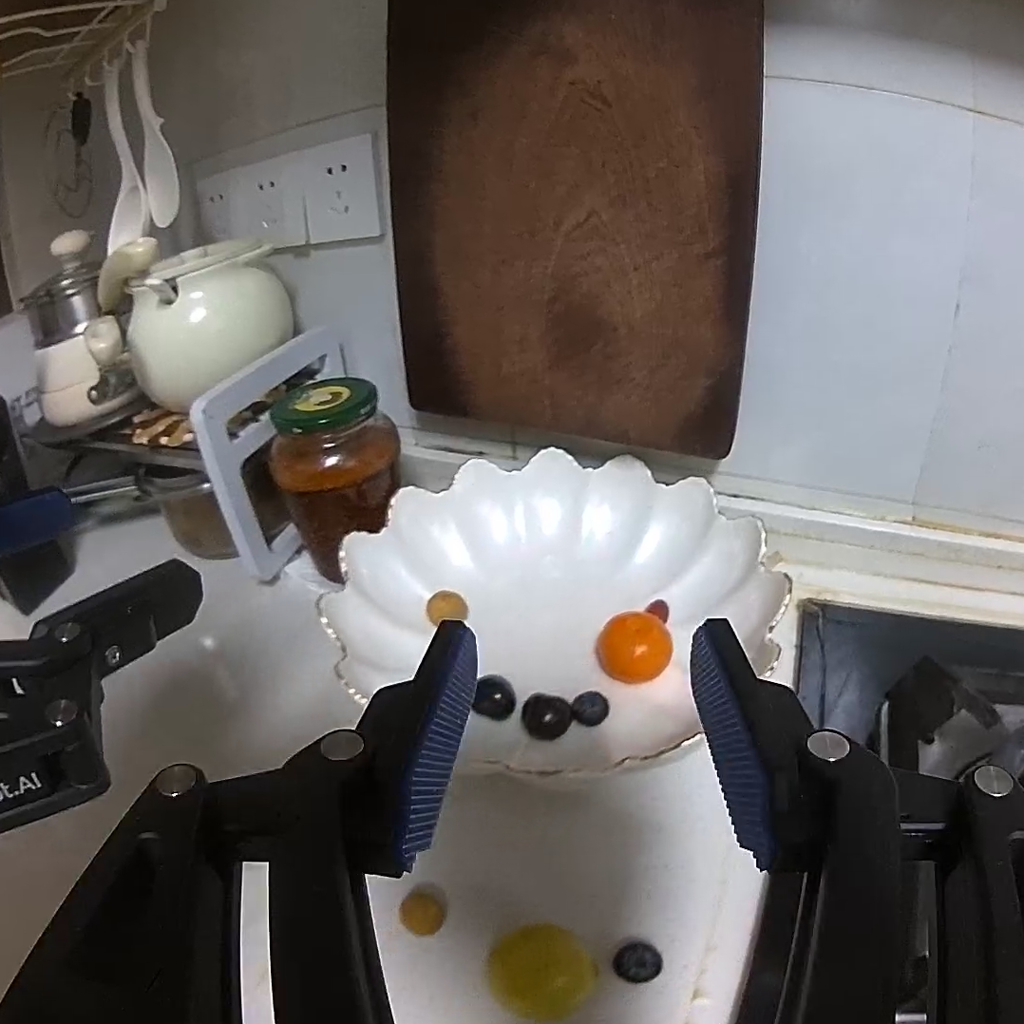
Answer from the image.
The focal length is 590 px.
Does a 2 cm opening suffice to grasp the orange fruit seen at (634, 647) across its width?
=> no
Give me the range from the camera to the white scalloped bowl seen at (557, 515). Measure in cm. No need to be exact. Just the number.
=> 46
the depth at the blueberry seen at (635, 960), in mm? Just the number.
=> 192
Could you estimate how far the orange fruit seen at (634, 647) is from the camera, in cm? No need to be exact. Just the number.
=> 33
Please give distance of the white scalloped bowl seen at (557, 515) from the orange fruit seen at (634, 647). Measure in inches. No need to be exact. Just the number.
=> 6
